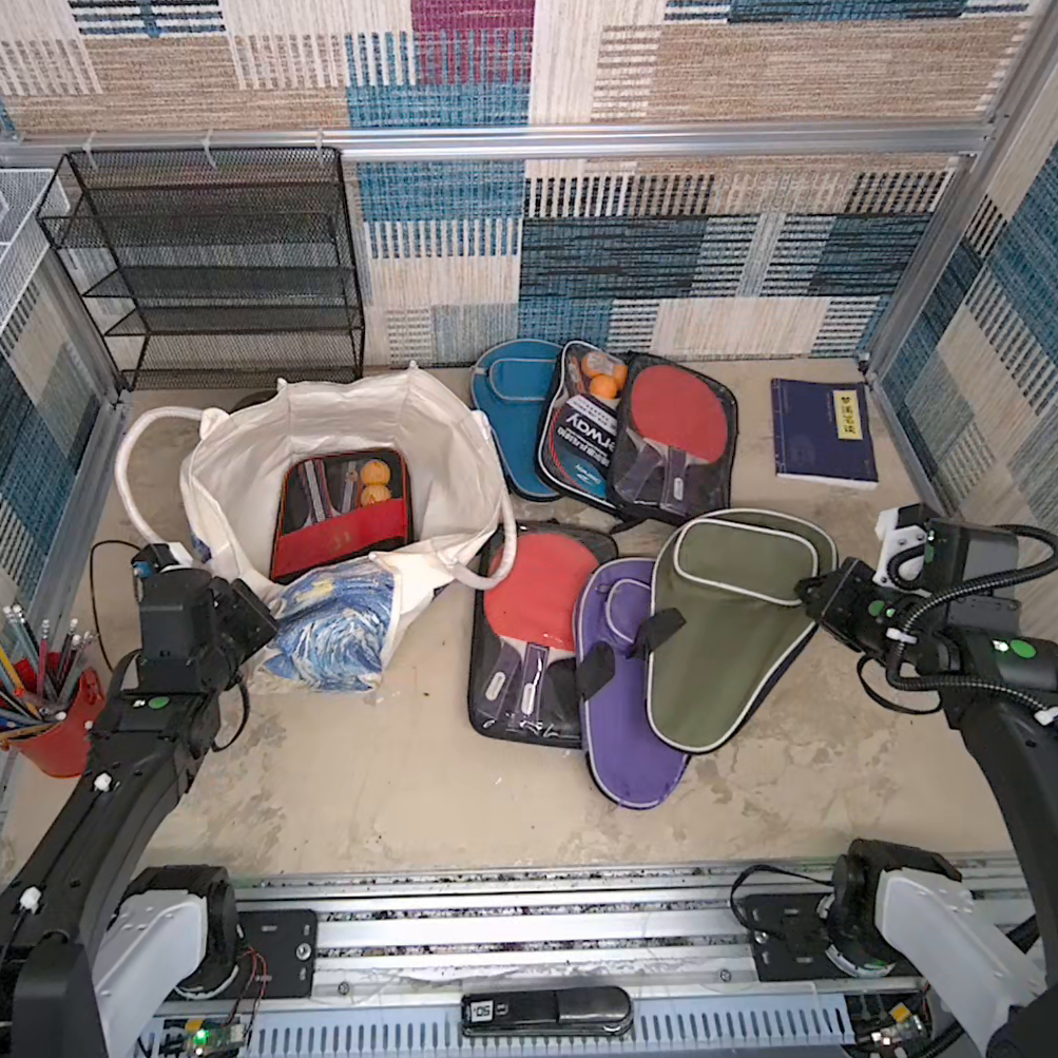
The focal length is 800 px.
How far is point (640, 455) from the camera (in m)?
1.072
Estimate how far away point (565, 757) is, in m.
0.866
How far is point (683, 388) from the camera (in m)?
1.163
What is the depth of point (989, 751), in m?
0.532
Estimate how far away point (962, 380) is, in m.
1.063
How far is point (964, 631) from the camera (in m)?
0.574
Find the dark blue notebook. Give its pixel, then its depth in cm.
(824, 430), 113.8 cm
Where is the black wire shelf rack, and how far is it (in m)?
(217, 264), 1.111 m
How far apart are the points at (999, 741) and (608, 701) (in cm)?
39.4
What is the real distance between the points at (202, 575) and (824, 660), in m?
0.703
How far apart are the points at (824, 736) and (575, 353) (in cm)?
58.2
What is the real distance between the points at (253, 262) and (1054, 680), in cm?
100.1
